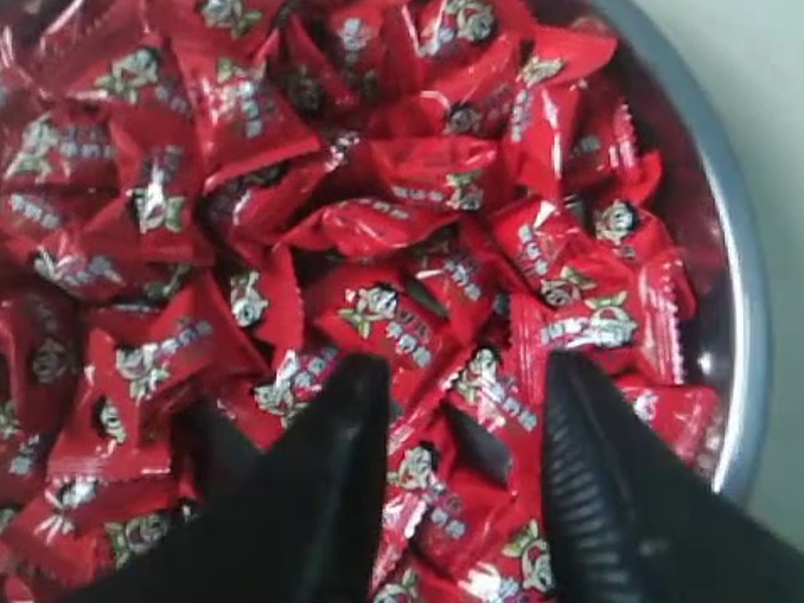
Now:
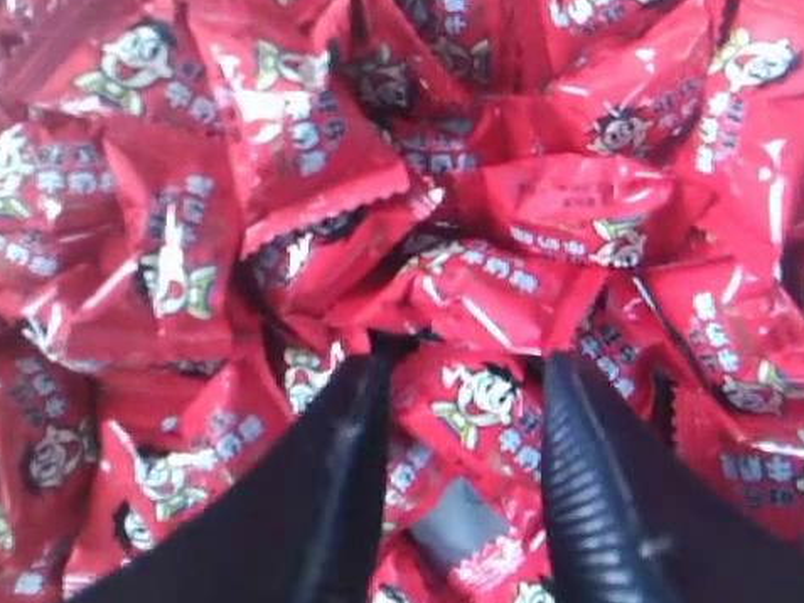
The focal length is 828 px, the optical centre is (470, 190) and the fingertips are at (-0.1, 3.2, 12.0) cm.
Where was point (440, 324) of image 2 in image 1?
[342, 241]
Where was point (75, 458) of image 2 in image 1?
[64, 367]
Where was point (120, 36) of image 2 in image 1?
[124, 56]
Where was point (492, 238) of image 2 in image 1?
[379, 194]
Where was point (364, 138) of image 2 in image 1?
[290, 116]
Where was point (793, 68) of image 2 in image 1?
[561, 70]
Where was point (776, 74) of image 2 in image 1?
[551, 74]
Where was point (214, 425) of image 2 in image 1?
[177, 323]
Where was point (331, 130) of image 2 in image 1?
[266, 107]
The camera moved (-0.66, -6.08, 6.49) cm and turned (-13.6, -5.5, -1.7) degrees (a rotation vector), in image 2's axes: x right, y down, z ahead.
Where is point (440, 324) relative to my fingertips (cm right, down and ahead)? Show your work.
Same point in image 1: (342, 241)
Lens distortion: small
Corrected for the turn = (342, 241) rotated by (13.6, 5.5, 1.7) degrees = (423, 41)
Parallax in y = 41 − 324 = -283 px
Pixels from centre = 41 − 190 = -149 px
Depth = (focal length × move down − pixels from centre × move ahead) / parallax = (828 × (-6.08) − (-149) × 6.49) / (-283) = (-5034.24 − (-967.01)) / (-283) = -4067.23 / (-283) = 14.4 cm
Right of the camera = (x − centre x) × depth / focal length = (440 − 470) × 14.4 / 828 = -0.5 cm
Down from the camera = (y − centre y) × depth / focal length = (324 − 190) × 14.4 / 828 = 2.3 cm
Offset = (right, down, depth) − fingertips = (-0.5, 2.3, 14.4) − (-0.1, 3.2, 12.0) = (-0.4, -0.9, 2.4) cm
Is that point where the fingertips would close? no
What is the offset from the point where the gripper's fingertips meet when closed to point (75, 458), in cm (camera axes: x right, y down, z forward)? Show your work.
Same point in image 1: (64, 367)
Lens distortion: small
Corrected for the turn = (64, 367) rotated by (13.6, 5.5, 1.7) degrees = (164, 154)
Parallax in y = 154 − 458 = -304 px
Pixels from centre = 154 − 190 = -36 px
Depth = (focal length × move down − pixels from centre × move ahead) / parallax = (828 × (-6.08) − (-36) × 6.49) / (-304) = (-5034.24 − (-233.64)) / (-304) = -4800.6 / (-304) = 15.8 cm
Right of the camera = (x − centre x) × depth / focal length = (75 − 470) × 15.8 / 828 = -7.5 cm
Down from the camera = (y − centre y) × depth / focal length = (458 − 190) × 15.8 / 828 = 5.1 cm
Offset = (right, down, depth) − fingertips = (-7.5, 5.1, 15.8) − (-0.1, 3.2, 12.0) = (-7.4, 1.9, 3.8) cm
Is that point where the fingertips would close? no
